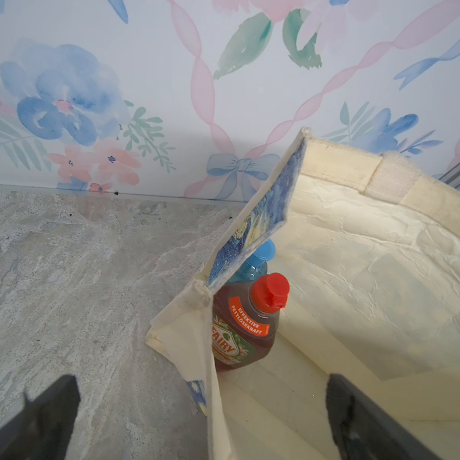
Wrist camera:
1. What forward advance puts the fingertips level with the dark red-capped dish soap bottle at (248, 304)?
approx. 12.3 cm
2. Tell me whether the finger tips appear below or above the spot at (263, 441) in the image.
above
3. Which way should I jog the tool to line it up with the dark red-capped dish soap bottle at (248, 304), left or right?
right
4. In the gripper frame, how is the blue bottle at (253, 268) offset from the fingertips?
5.8 cm to the right, then 7.7 cm down, then 18.8 cm forward
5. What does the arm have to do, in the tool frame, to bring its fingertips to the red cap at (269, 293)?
5.5 cm to the right, then 5.0 cm down, then 11.2 cm forward
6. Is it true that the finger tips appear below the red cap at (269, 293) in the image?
yes
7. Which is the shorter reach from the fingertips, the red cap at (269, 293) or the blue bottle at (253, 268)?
the red cap
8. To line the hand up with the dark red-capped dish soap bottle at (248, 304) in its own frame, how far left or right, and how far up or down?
4.1 cm to the right, then 7.0 cm down
